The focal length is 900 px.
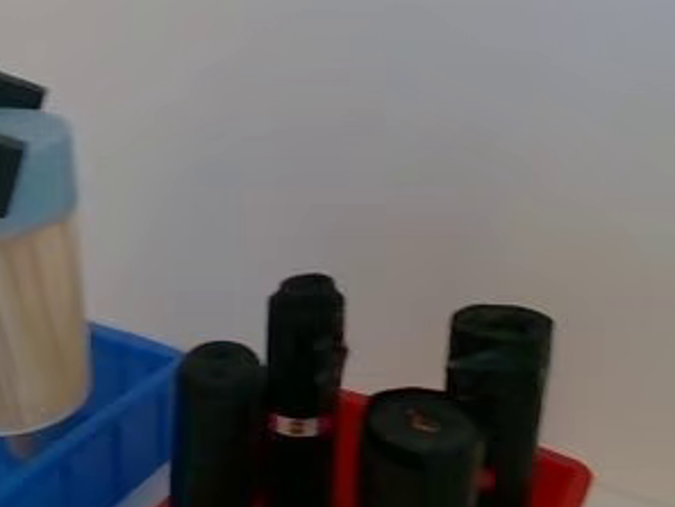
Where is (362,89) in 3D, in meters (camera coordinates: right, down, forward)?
(0.014, -0.103, 0.579)

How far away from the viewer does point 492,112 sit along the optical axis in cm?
54.9

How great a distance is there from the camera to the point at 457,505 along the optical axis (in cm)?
32.6

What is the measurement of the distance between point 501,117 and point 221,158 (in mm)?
202

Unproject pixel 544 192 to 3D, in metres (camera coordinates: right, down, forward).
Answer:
(0.121, -0.036, 0.550)

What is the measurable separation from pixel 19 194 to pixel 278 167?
16.38 inches

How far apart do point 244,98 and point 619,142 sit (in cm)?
24.5

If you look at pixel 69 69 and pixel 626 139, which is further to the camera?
pixel 69 69

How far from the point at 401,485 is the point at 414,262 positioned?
292 millimetres

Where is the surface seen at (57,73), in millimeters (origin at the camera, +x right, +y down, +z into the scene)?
(-217, -139, 680)

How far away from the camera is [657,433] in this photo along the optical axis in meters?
0.566

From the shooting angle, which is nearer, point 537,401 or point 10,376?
point 10,376

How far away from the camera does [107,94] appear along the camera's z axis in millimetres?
666

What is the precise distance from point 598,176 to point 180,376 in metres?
0.293

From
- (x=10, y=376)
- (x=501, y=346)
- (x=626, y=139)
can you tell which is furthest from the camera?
(x=626, y=139)

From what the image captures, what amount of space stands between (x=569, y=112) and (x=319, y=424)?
22.9 cm

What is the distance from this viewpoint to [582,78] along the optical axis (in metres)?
0.521

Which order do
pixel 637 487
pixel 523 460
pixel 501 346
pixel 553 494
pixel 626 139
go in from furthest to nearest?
pixel 637 487 → pixel 626 139 → pixel 553 494 → pixel 523 460 → pixel 501 346

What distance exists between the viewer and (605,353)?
56.4 cm

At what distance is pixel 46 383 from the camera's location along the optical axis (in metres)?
0.238

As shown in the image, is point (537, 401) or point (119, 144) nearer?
point (537, 401)

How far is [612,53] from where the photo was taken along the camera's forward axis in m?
0.510

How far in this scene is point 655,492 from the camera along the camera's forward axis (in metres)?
0.580
